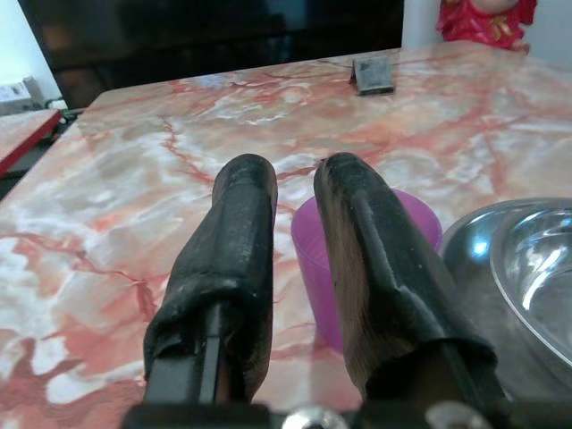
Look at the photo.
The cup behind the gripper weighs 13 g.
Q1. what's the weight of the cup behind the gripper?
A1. The cup weighs 13 g.

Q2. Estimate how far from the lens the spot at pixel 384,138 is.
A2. 450 mm, roughly.

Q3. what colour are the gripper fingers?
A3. mostly black

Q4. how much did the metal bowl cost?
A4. Can't tell the metal bowl's price from a photo.

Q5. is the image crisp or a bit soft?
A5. a bit soft and grainy

